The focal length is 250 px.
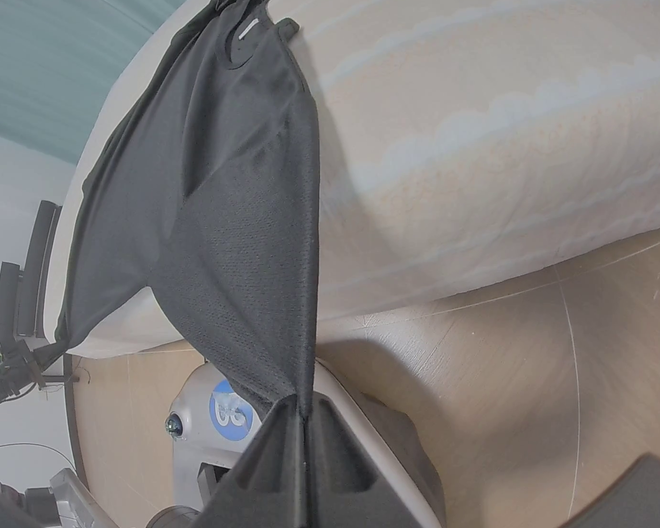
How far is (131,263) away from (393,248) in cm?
26.6

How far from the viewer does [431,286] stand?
0.740 ft

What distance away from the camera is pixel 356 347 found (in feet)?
1.681

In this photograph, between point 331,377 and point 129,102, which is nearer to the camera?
point 331,377

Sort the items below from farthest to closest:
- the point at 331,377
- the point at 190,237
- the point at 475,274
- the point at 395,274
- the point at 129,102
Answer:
1. the point at 129,102
2. the point at 331,377
3. the point at 475,274
4. the point at 395,274
5. the point at 190,237

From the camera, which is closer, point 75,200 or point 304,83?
point 304,83

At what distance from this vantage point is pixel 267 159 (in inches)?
5.28

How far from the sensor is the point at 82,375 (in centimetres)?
128.8

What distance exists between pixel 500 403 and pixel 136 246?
0.606m

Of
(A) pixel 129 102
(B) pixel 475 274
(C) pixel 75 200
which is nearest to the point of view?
(B) pixel 475 274

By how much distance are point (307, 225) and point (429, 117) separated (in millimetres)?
80

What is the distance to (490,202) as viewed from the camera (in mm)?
119

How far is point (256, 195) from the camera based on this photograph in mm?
133

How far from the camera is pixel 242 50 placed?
0.194 metres

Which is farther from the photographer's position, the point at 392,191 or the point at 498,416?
the point at 498,416

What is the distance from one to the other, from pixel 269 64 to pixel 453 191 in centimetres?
16.1

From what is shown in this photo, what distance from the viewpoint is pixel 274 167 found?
130 mm

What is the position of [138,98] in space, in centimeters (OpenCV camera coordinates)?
(-39.2, -35.7, 36.7)

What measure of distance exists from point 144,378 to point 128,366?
19.7 cm

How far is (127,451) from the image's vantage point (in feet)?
2.763

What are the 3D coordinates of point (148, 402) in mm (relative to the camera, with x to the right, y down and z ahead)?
(-785, 618, 817)

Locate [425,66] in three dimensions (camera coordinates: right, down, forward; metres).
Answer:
(0.055, -0.107, 0.111)

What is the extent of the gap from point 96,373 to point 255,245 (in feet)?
6.430
